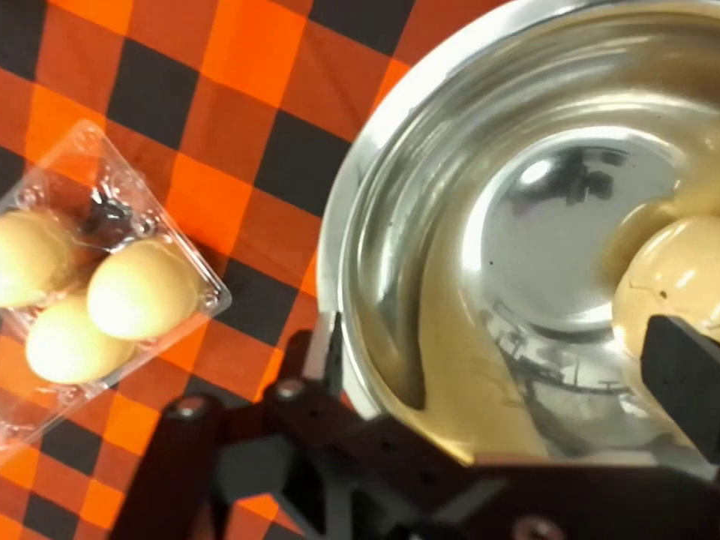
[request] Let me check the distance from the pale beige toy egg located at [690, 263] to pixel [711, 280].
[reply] 0.010 m
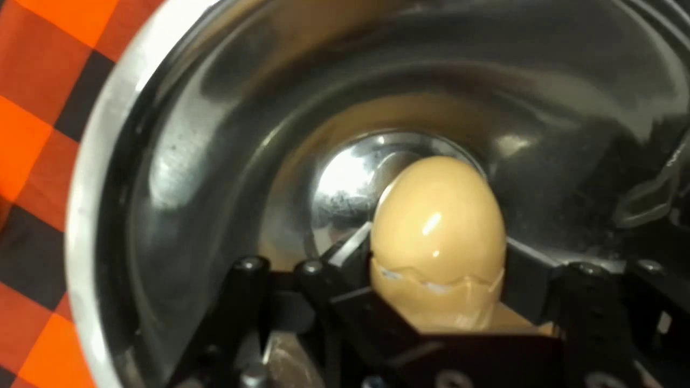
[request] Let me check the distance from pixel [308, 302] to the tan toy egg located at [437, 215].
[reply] 0.051 m
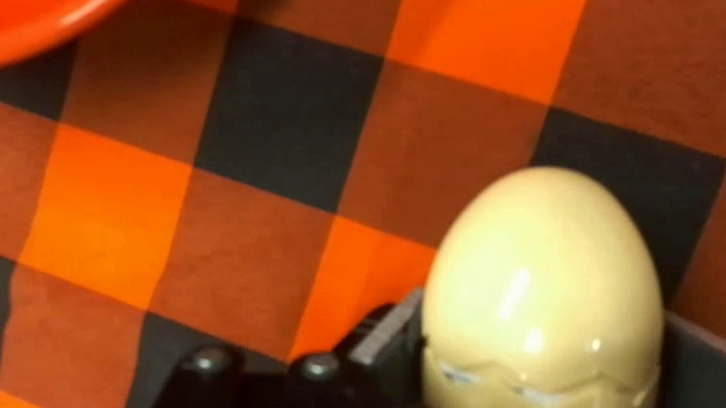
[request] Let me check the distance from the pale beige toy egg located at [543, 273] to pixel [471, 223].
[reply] 0.020 m
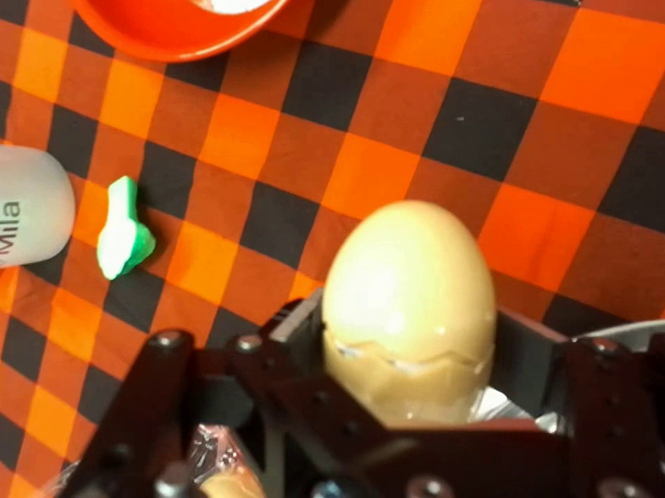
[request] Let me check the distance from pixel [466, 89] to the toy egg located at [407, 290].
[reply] 0.161 m
